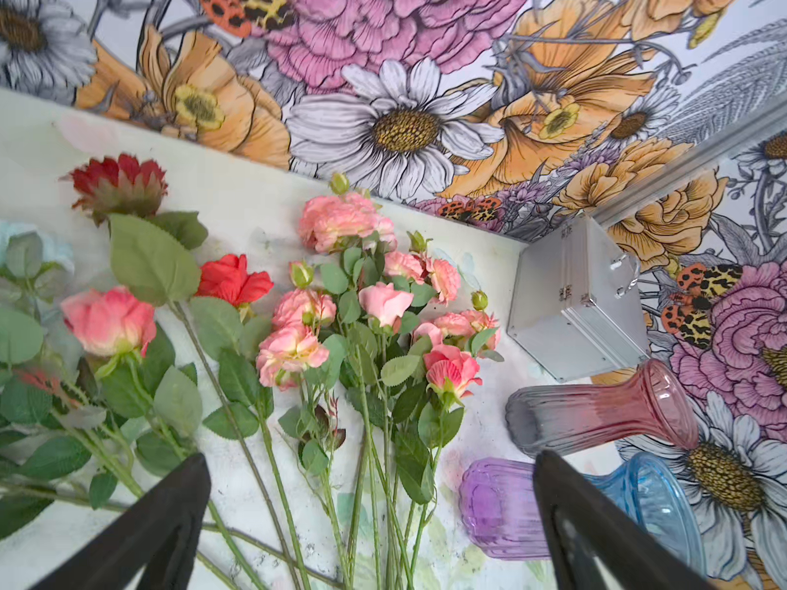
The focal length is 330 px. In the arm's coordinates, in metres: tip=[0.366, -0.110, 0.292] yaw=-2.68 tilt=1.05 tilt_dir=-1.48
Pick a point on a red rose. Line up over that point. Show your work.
Red rose: at (227, 281)
Going straight down, the gripper lands at: (215, 471)
Error right in the image ≈ -0.028 m (measured in the arm's xy plane; from this camera angle, the point appears right of the landing spot)
Error up in the image ≈ 0.165 m
Image right, in the arm's axes = (cos(yaw), sin(yaw)) = (cos(-2.68), sin(-2.68)) = (-0.895, -0.445)
Image up, in the arm's axes = (-sin(yaw), cos(yaw)) = (0.445, -0.895)
Move = error right * image right + error up * image up = -0.028 * (-0.895, -0.445) + 0.165 * (0.445, -0.895) = (0.098, -0.135) m
Target = tip + move = (0.366, -0.110) + (0.098, -0.135) = (0.464, -0.245) m
Distance to move = sqrt(0.098^2 + (-0.135)^2) = 0.167 m
Already lined up (within 0.02 m)? 0.167 >= 0.02, so no
